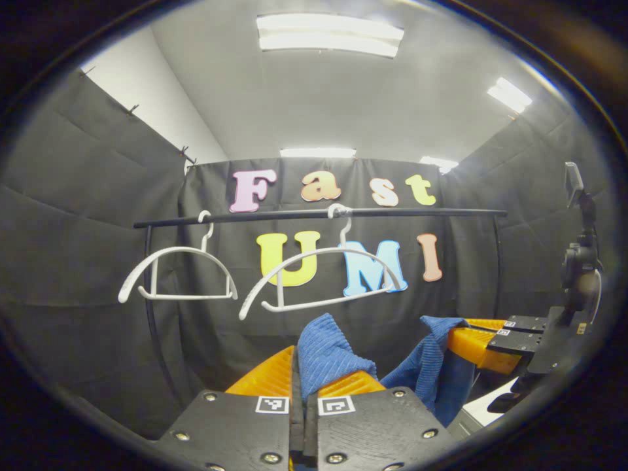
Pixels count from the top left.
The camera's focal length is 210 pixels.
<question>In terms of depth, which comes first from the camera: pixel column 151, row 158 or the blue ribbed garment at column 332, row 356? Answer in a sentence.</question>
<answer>I'd say the blue ribbed garment at column 332, row 356.</answer>
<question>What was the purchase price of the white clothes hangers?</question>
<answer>The photo cannot show this.</answer>
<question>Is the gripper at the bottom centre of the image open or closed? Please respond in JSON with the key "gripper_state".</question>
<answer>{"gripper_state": "closed"}</answer>
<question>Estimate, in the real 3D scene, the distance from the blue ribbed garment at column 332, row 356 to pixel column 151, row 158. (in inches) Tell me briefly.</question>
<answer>Roughly 55.4 in in a straight line.</answer>
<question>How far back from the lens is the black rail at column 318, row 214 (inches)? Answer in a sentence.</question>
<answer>It's roughly 15.3 in from the lens.</answer>
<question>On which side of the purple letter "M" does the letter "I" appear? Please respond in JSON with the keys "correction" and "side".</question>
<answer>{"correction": "The letter M is light blue, not purple.", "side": "right"}</answer>
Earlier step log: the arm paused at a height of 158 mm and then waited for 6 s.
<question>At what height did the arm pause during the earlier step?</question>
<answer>158 mm</answer>
